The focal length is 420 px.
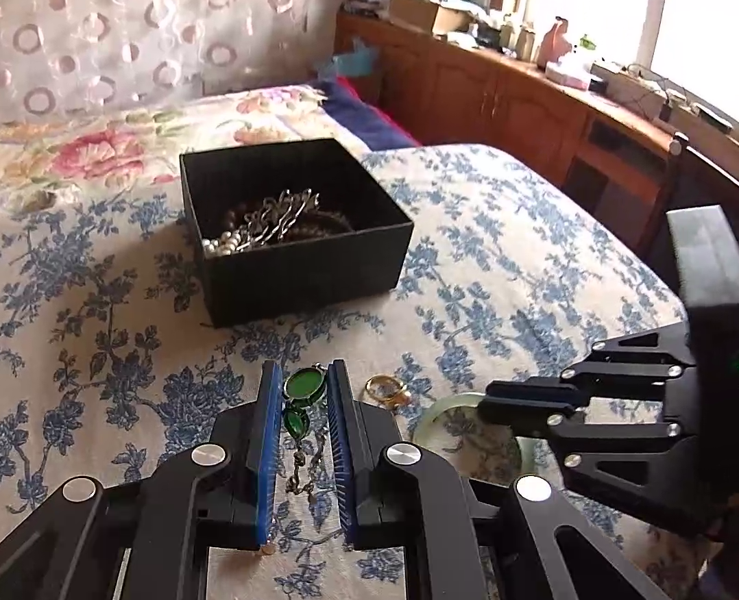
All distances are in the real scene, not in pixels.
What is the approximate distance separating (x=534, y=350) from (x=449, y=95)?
1.592 metres

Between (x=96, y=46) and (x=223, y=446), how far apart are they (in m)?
2.097

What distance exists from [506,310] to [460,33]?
1.735 meters

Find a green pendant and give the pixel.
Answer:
(304, 385)

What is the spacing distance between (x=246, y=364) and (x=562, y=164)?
1.389 m

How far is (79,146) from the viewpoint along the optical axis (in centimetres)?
92.7

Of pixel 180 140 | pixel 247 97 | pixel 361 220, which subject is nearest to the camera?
pixel 361 220

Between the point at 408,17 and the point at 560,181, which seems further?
the point at 408,17

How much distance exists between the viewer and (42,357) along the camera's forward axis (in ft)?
0.644

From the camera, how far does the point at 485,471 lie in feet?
0.682

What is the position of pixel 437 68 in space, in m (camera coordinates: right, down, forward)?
(0.319, -0.965, 1.578)

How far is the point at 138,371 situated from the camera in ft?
0.687

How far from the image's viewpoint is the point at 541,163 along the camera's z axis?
1361mm

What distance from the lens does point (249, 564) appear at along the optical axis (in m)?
0.154

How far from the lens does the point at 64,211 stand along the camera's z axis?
29.0 centimetres

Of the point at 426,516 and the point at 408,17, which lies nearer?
the point at 426,516

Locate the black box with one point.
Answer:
[306, 276]

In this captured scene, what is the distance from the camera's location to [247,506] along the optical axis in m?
0.070

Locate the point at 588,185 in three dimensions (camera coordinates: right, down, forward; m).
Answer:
(0.861, -0.415, 1.432)
